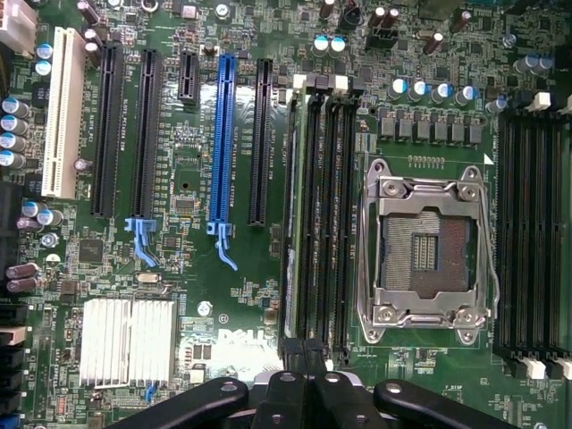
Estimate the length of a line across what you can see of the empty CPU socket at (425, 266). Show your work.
True span ≈ 8.4 cm
Opposite edges: (424, 327), (427, 179)
Apparent span = √((427 - 424)² + (327 - 179)²) = 148 px
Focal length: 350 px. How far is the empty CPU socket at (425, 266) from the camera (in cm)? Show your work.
Depth = focal length · true span / apparent span = 350 · 8.4 / 148 = 19.9 cm
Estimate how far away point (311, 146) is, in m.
0.198
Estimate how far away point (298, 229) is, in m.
0.194
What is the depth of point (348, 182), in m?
0.199
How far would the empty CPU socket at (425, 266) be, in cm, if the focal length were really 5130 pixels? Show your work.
Depth = focal length · true span / apparent span = 5130 · 8.4 / 148 = 291.2 cm
